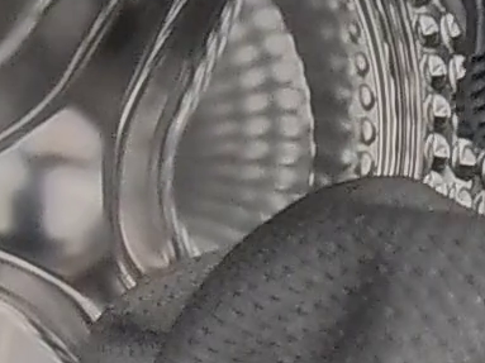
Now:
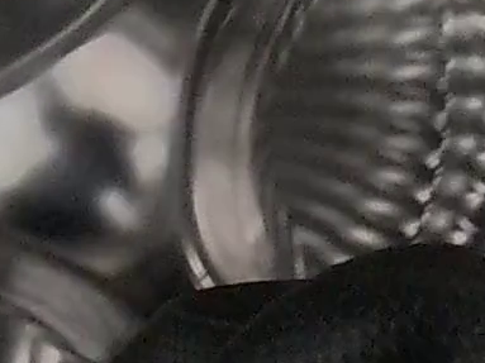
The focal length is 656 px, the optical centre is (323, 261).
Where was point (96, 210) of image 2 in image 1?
[58, 233]
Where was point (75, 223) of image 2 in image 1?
[43, 242]
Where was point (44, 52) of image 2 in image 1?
[15, 124]
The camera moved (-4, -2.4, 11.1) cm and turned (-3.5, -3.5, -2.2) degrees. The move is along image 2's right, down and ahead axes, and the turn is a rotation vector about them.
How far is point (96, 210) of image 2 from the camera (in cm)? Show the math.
Match in image 1: (58, 233)
Lens distortion: too large to triangulate
Depth by eye ≈ 24.0 cm
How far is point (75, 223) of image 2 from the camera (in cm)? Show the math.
Match in image 1: (43, 242)
Lens distortion: too large to triangulate
Depth by eye ≈ 23.9 cm
